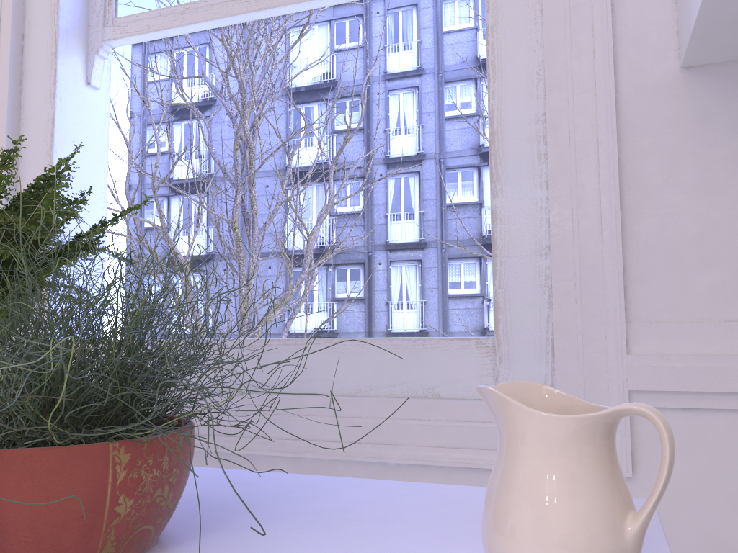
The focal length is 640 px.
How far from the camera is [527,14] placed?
1.16 meters

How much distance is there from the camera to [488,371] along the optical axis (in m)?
1.13

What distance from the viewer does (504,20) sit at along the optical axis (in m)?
1.17

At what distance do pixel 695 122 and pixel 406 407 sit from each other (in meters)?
0.67

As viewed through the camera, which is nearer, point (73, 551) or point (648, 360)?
point (73, 551)

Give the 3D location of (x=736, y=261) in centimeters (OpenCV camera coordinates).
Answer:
(56, -2, 98)

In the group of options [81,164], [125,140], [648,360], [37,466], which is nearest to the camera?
[37,466]

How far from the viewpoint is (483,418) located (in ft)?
3.57

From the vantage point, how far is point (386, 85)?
4.82 metres

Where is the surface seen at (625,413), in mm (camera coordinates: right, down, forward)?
(179, 96, 446)

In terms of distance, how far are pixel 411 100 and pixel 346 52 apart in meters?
0.69

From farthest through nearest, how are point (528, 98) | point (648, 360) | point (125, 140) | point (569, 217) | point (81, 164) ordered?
point (125, 140), point (81, 164), point (528, 98), point (569, 217), point (648, 360)

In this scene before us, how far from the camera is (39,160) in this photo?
4.98 ft

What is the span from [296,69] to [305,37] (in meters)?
0.27

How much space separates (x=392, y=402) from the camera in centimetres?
114

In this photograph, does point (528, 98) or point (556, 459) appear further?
point (528, 98)

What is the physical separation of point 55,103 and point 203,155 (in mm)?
3897

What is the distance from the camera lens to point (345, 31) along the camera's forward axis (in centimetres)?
497

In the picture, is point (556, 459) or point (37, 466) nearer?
point (556, 459)

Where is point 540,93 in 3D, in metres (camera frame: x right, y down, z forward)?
(0.30, -0.33, 1.14)

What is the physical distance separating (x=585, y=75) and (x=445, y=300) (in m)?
3.50

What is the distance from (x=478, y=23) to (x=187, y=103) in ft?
7.59

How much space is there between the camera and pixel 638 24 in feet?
3.47
